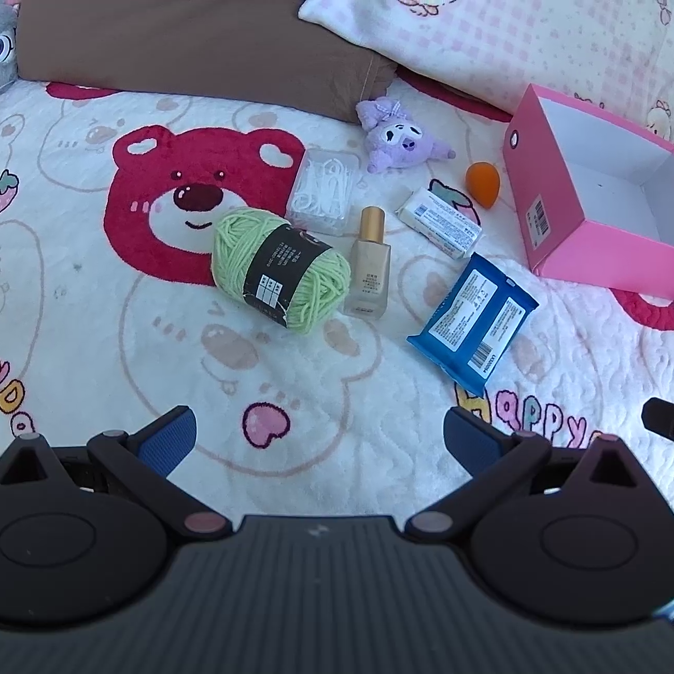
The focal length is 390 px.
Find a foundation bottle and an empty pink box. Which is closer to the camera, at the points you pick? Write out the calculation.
Foundation bottle: pixel (368, 264), depth ≈ 33.8 cm
Empty pink box: pixel (566, 228), depth ≈ 29.8 cm
Depths: 29.8 < 33.8
Closer to the camera: empty pink box
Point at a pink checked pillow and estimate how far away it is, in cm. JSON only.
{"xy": [493, 46], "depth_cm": 36.3}
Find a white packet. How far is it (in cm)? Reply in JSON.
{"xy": [440, 222], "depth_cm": 36.7}
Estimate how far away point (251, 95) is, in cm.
42.5
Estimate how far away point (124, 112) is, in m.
0.43
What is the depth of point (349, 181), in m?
0.38
